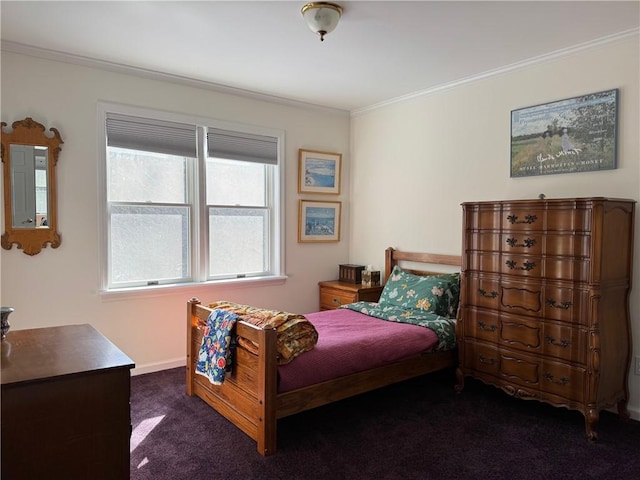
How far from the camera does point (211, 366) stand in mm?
2773

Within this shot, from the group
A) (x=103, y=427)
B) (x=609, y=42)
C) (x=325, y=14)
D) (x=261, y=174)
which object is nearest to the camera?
(x=103, y=427)

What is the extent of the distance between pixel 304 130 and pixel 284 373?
2.90m

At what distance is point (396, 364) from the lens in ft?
10.5

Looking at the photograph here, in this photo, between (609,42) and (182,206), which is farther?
(182,206)

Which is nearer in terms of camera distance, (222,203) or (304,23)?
(304,23)

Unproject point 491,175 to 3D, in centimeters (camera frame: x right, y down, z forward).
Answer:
(145, -54, 379)

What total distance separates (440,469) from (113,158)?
331 centimetres

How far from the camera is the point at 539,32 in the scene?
295cm

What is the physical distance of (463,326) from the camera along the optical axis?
3.40m

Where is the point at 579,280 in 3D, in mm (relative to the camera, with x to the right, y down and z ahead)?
(1601, 250, 2771)

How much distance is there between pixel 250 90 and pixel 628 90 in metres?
3.02

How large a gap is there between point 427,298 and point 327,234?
1.55 m

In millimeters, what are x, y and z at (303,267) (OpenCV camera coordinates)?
(-177, 295, 4820)

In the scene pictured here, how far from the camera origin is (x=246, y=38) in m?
3.03

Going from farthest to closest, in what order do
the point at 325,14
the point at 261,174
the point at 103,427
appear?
the point at 261,174 → the point at 325,14 → the point at 103,427

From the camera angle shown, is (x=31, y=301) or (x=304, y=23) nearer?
(x=304, y=23)

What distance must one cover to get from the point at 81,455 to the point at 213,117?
315cm

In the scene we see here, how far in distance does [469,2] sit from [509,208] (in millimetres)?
1333

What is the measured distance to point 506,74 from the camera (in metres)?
3.65

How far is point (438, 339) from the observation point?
3.39 meters

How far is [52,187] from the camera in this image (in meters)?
3.37

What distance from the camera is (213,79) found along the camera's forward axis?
155 inches
